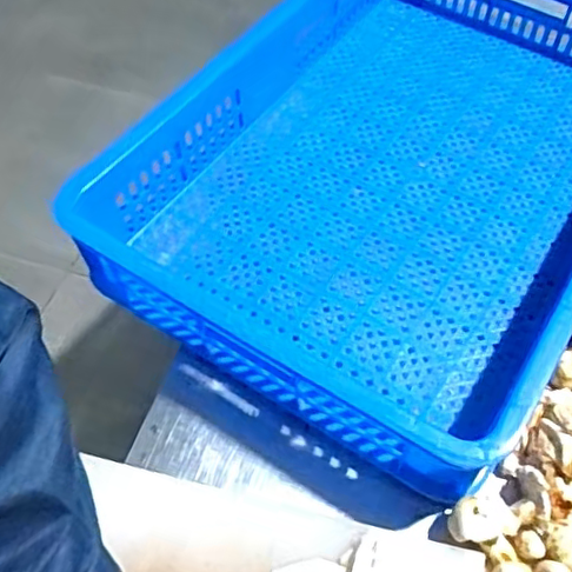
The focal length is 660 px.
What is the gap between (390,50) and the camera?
0.82 m

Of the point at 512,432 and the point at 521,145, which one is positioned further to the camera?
the point at 521,145

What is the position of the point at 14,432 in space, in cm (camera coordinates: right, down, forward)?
(-14.5, 7.8, 37.7)

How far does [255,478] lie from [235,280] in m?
0.18

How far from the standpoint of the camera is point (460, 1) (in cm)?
84.1

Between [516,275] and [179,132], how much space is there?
358mm

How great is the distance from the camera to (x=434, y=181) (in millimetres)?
694

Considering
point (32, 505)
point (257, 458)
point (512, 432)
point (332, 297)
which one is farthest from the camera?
point (332, 297)

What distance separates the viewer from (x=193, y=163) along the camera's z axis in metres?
0.70

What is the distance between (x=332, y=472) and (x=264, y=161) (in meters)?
0.34

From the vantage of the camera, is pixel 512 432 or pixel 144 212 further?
pixel 144 212

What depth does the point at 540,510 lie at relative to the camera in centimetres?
48.0

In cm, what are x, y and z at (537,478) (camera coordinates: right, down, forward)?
(18.9, 14.4, 49.1)

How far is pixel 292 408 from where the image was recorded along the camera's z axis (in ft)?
1.83

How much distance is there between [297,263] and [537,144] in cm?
31.0

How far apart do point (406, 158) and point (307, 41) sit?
0.21 m

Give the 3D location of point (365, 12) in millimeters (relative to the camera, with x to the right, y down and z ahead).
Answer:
(105, -362, 853)

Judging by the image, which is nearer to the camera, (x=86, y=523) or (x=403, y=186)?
(x=86, y=523)

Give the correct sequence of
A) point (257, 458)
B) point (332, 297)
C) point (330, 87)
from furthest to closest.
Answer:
point (330, 87) → point (332, 297) → point (257, 458)

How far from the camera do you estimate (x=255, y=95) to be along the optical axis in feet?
2.43

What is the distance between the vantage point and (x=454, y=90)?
2.524ft

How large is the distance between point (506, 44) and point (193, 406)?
0.60m

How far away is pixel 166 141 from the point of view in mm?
649
